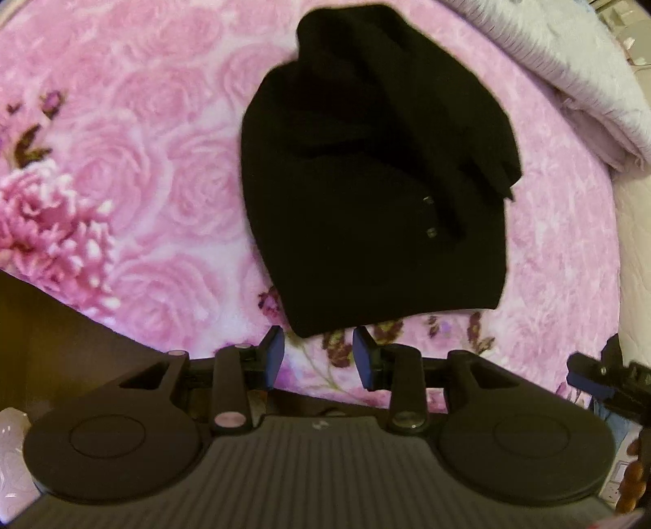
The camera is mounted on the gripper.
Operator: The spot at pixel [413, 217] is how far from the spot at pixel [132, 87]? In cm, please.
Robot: The distance is about 38.7 centimeters.
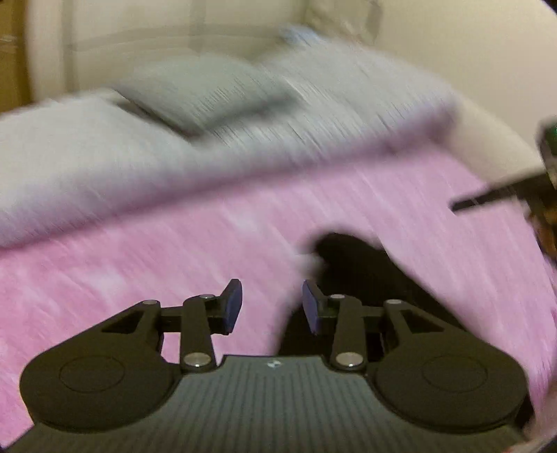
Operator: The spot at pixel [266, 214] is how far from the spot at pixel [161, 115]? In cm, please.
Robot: The distance is about 29.0 centimeters.
